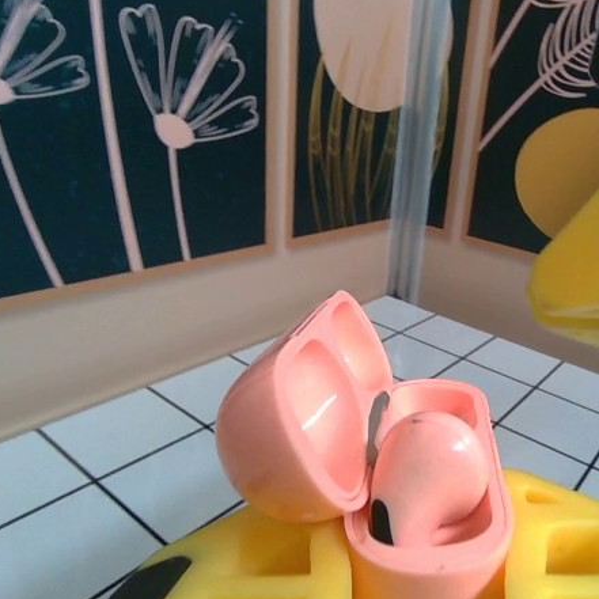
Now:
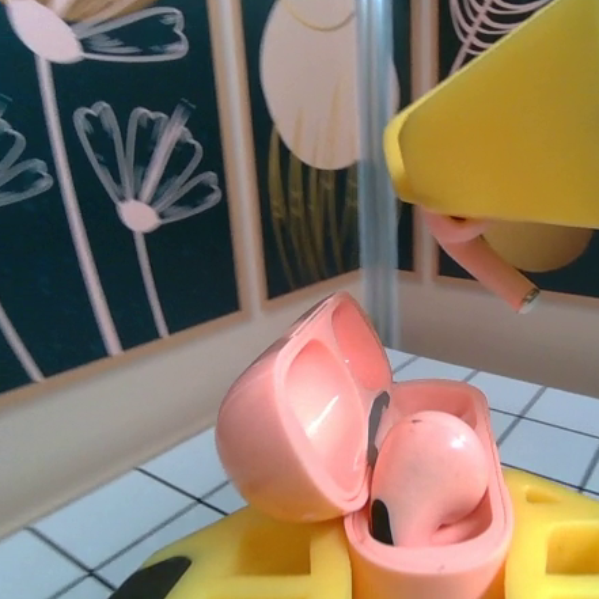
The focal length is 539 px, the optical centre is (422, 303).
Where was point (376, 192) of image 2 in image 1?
[416, 141]
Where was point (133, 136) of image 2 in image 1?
[176, 45]
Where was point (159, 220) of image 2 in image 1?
[194, 138]
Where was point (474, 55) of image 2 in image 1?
[539, 8]
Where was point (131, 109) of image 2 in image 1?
[178, 17]
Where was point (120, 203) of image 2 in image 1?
[156, 114]
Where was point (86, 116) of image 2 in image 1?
[130, 15]
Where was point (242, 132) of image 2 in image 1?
[288, 58]
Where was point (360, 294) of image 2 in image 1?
[386, 245]
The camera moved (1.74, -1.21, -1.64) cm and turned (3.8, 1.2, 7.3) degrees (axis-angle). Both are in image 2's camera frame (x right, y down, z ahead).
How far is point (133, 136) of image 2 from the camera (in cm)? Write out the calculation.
Match in image 1: (176, 45)
Lens distortion: small
With the camera's turn undone = (176, 45) rotated by (-3.8, -1.2, -7.3) degrees = (141, 118)
Disparity in y = 118 - 136 = -18 px
Pixels from centre = 118 - 303 = -185 px
Depth = (focal length * move down - pixels from centre * move ahead) / disparity = (539 * (-1.21) - (-185) * (-1.64)) / (-18) = (-652.19 - 303.4) / (-18) = -955.59 / (-18) = 53.1 cm
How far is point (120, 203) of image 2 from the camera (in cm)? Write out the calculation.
Match in image 1: (156, 114)
Lens distortion: small
With the camera's turn undone = (156, 114) rotated by (-3.8, -1.2, -7.3) degrees = (127, 187)
Disparity in y = 187 - 203 = -16 px
Pixels from centre = 187 - 303 = -116 px
Depth = (focal length * move down - pixels from centre * move ahead) / disparity = (539 * (-1.21) - (-116) * (-1.64)) / (-16) = (-652.19 - 190.24) / (-16) = -842.43 / (-16) = 52.7 cm
